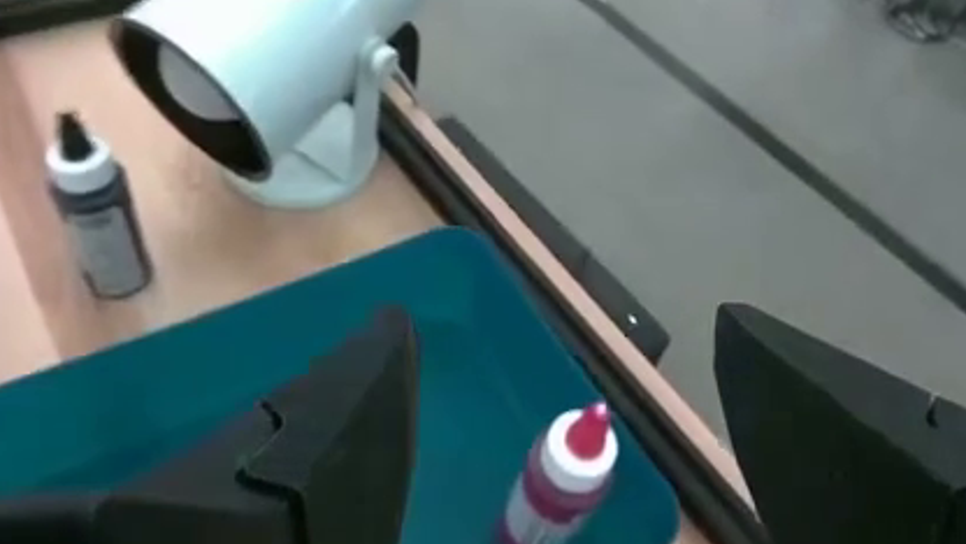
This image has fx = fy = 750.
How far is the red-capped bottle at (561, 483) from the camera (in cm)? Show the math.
Actual span ≈ 3.3 cm
Edges: (526, 466), (600, 503)
Span in pixels = √((600 - 526)² + (503 - 466)²) = 83 px
Distance = focal length · actual span / span in pixels = 750 · 3.3 / 83 = 29.8 cm
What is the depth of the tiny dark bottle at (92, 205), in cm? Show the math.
Actual span ≈ 3.2 cm
Edges: (63, 217), (127, 191)
Span in pixels = √((127 - 63)² + (217 - 191)²) = 69 px
Distance = focal length · actual span / span in pixels = 750 · 3.2 / 69 = 34.8 cm
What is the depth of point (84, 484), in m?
0.343
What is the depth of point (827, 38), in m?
2.496
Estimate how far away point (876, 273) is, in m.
1.745
